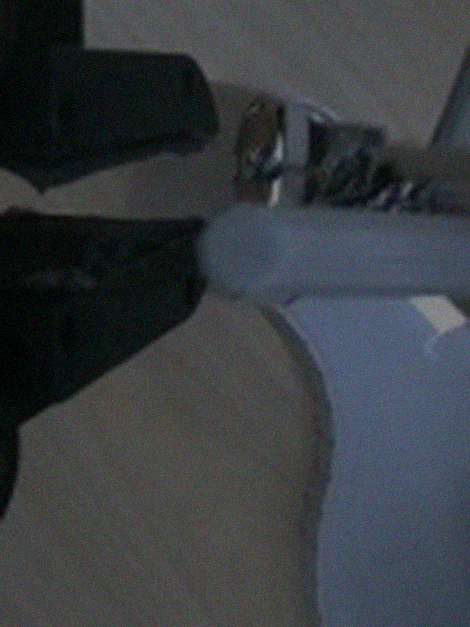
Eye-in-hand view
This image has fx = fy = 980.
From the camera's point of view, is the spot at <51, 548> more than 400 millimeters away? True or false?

false

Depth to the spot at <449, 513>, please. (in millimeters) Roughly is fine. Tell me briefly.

About 316 millimeters.

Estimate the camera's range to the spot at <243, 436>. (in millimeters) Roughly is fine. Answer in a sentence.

Its depth is about 312 millimeters.

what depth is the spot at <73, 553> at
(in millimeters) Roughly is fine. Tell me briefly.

Maybe 307 millimeters.

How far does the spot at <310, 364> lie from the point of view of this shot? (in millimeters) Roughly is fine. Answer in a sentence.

It's 304 millimeters away.

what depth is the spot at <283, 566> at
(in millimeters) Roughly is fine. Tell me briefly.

321 millimeters from the camera.

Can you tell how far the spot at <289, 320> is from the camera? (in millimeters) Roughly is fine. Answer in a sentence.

It's about 296 millimeters away.

